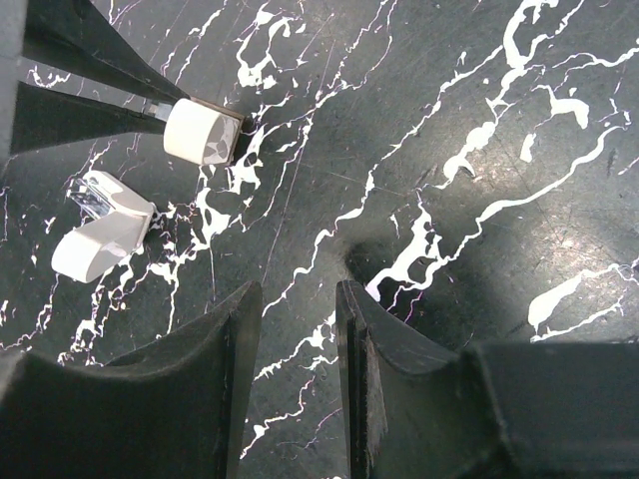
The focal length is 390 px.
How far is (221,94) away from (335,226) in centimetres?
10.0

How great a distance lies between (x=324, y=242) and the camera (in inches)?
7.87

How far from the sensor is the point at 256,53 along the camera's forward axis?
20.8 centimetres

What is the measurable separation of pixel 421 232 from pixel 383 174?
0.032m

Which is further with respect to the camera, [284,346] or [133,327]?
[133,327]

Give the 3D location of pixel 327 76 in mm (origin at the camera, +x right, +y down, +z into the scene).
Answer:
(4, -82, 193)

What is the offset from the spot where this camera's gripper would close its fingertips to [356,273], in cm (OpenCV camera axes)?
(2.6, -0.2, 4.5)

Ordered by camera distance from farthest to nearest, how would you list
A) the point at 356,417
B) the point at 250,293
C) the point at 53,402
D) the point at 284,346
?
the point at 284,346 → the point at 250,293 → the point at 356,417 → the point at 53,402

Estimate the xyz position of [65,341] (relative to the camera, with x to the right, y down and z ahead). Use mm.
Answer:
(-190, 74, 290)

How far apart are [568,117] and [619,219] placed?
0.044 meters

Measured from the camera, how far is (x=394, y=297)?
18.7 centimetres

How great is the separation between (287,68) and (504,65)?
103 millimetres

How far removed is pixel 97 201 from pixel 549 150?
0.244m

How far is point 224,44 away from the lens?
21.6cm

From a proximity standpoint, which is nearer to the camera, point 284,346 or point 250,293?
point 250,293

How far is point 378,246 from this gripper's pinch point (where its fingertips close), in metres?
0.056

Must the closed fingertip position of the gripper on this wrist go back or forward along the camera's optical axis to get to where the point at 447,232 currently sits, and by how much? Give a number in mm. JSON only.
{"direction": "forward", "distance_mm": 26}

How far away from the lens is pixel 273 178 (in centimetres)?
20.9

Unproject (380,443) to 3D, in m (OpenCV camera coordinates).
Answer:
(0.011, 0.036, 0.070)

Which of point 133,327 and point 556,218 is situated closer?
point 556,218

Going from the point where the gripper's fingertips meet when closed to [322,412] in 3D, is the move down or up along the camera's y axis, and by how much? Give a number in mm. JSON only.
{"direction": "down", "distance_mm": 73}

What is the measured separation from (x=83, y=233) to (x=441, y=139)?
0.169 metres

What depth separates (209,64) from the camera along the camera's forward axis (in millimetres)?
220

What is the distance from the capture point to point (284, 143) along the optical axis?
20.5 centimetres

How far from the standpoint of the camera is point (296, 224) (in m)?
0.206

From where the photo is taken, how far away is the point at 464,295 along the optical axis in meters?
0.175

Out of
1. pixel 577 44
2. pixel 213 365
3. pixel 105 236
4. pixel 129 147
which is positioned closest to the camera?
pixel 213 365
